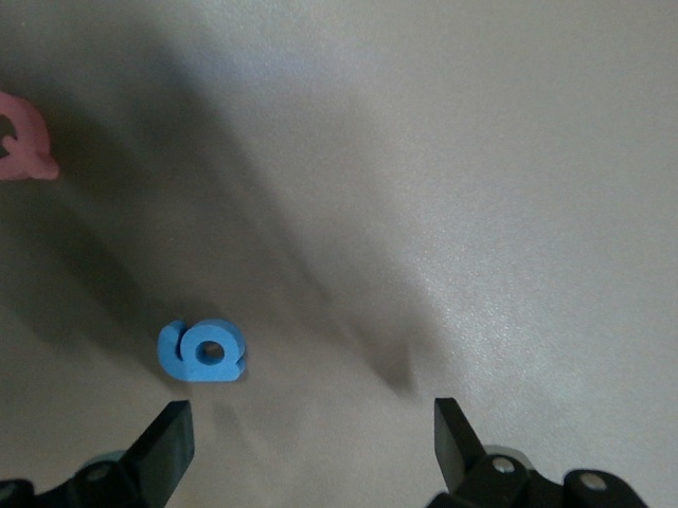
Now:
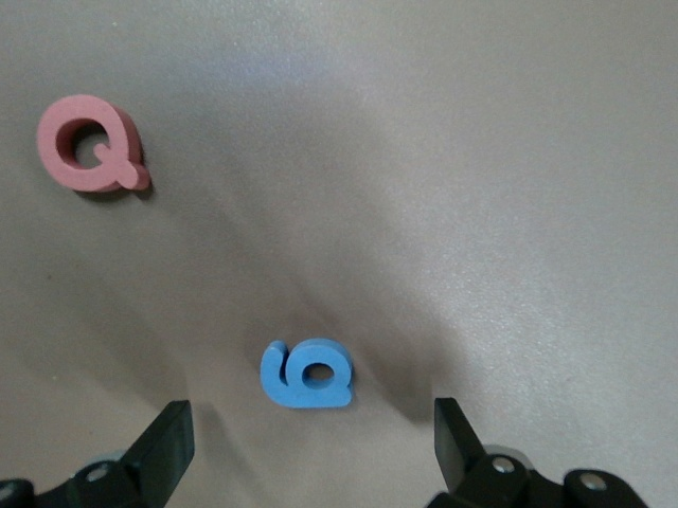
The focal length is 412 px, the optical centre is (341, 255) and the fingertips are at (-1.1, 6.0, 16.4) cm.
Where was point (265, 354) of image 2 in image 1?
[162, 331]
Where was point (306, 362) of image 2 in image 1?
[199, 340]
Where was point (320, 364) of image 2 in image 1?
[212, 342]
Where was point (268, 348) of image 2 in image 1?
[165, 327]
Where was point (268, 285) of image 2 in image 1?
[185, 269]
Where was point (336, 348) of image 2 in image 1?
[226, 328]
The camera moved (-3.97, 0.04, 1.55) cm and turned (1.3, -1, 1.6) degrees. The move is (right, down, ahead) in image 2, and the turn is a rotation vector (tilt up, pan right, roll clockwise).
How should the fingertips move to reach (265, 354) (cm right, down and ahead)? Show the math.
In image 1: (162, 331)
Lens distortion: small
Without the rotation = (162, 331) rotated by (-1.3, 1, -1.6) degrees = (172, 345)
Shift in x = 172 - 265 = -93 px
Pixels from centre = 172 - 341 = -169 px
Depth = (focal length * move right - pixels from centre * move ahead) / shift = (412 * (-3.97) - (-169) * 1.55) / (-93) = (-1635.64 - (-261.95)) / (-93) = -1373.69 / (-93) = 14.8 cm
Right of the camera = (x - centre x) * depth / focal length = (265 - 341) * 14.8 / 412 = -2.7 cm
Down from the camera = (y - centre y) * depth / focal length = (354 - 255) * 14.8 / 412 = 3.6 cm
Offset = (right, down, depth) - fingertips = (-2.7, 3.6, 14.8) - (-1.1, 6.0, 16.4) = (-1.6, -2.4, -1.6) cm
Between the fingers? no
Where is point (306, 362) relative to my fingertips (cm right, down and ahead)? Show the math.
In image 1: (199, 340)
Lens distortion: small
Without the rotation = (199, 340) rotated by (-1.3, 1, -1.6) degrees = (209, 353)
Shift in x = 209 - 306 = -97 px
Pixels from centre = 209 - 341 = -132 px
Depth = (focal length * move right - pixels from centre * move ahead) / shift = (412 * (-3.97) - (-132) * 1.55) / (-97) = (-1635.64 - (-204.6)) / (-97) = -1431.04 / (-97) = 14.8 cm
Right of the camera = (x - centre x) * depth / focal length = (306 - 341) * 14.8 / 412 = -1.3 cm
Down from the camera = (y - centre y) * depth / focal length = (362 - 255) * 14.8 / 412 = 3.8 cm
Offset = (right, down, depth) - fingertips = (-1.3, 3.8, 14.8) - (-1.1, 6.0, 16.4) = (-0.2, -2.2, -1.6) cm
Between the fingers? no
